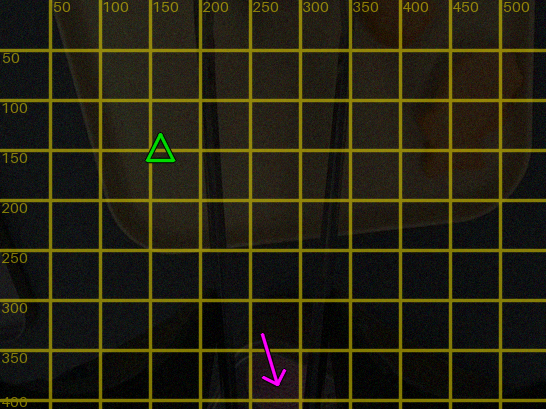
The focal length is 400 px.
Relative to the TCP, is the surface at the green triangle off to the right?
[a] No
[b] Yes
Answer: [a]
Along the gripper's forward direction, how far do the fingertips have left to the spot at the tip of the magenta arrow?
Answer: 0.3 in
